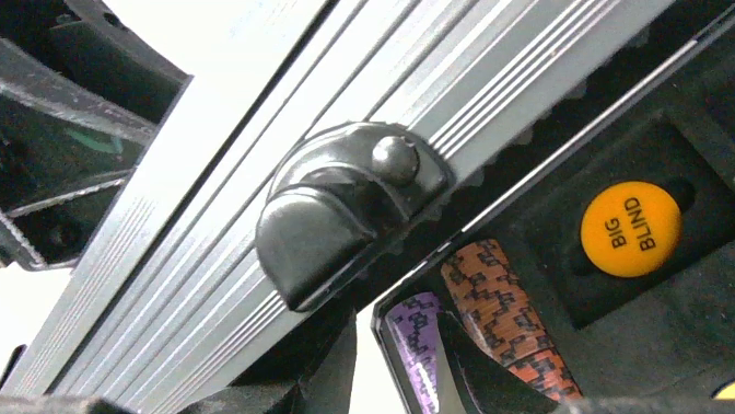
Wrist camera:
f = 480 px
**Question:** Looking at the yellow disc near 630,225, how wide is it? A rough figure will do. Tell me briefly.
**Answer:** Somewhere near 2 inches.

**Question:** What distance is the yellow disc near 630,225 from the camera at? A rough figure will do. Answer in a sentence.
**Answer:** It's about 9 inches away.

